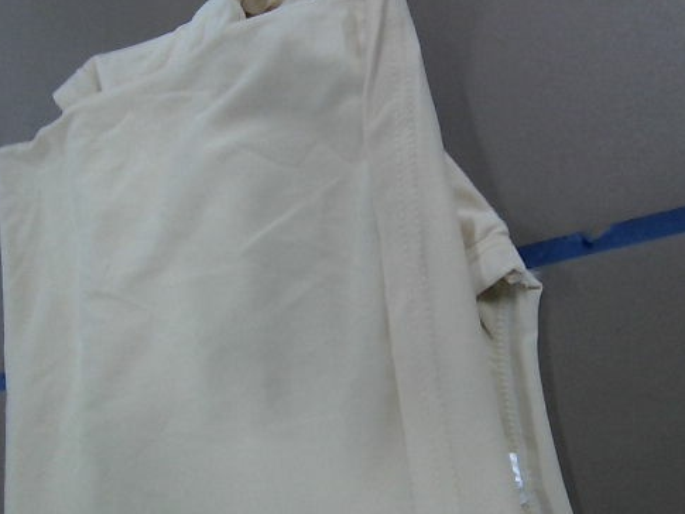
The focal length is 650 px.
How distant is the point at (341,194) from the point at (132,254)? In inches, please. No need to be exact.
~5 in
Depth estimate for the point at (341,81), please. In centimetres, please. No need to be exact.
~29 cm
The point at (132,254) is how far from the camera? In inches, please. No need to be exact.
~13 in
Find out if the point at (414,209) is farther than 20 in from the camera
no
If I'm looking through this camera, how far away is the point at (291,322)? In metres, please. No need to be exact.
~0.29 m
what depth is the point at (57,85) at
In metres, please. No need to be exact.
~0.40 m
